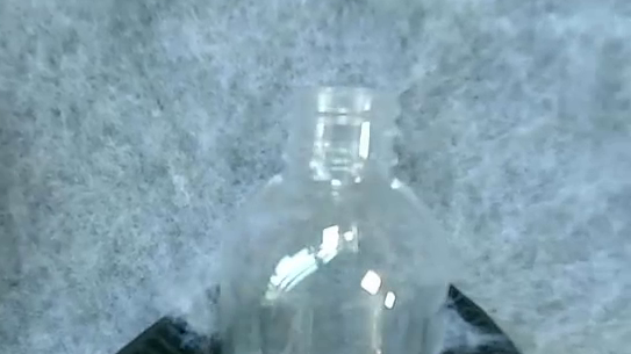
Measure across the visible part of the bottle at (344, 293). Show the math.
Real size: about 4.7 cm
Edge pixels: (221, 293), (445, 293)
Size in pixels = 445 - 221 = 224 px
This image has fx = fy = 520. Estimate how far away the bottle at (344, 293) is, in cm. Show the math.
Distance = focal length * real size / size in pixels = 520 * 4.7 / 224 = 10.9 cm
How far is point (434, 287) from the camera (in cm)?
10.7
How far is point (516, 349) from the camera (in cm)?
9.8
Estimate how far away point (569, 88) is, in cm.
10.0
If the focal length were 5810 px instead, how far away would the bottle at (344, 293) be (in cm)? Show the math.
Distance = focal length * real size / size in pixels = 5810 * 4.7 / 224 = 121.9 cm
